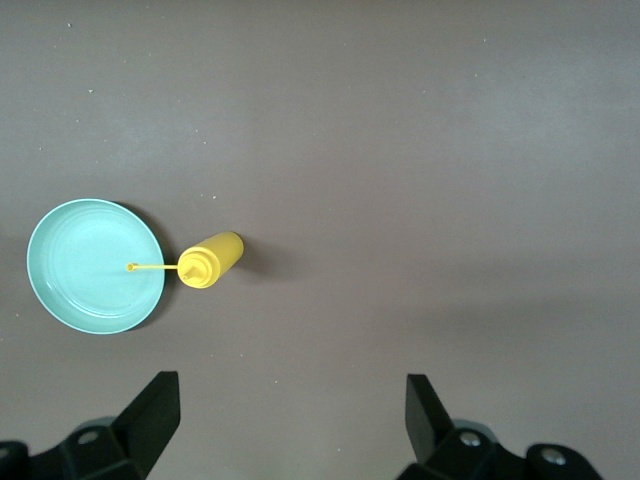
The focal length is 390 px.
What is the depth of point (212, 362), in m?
0.594
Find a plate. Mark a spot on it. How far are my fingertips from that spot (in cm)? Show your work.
Where the fingertips would meet: pixel (297, 382), depth ~ 16.4 cm
Plate: pixel (83, 244), depth ~ 56.3 cm
Ahead = object depth - fingertip depth = 56.3 - 16.4 = 39.9 cm
Right of the fingertips ~ -34.0 cm
Down from the fingertips ~ -5.6 cm
Straight-line distance = sqrt(ahead**2 + right**2 + down**2) = sqrt(39.9**2 + (-34.0)**2 + (-5.6)**2) = 52.7 cm
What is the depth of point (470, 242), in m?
0.557
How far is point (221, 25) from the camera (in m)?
0.520
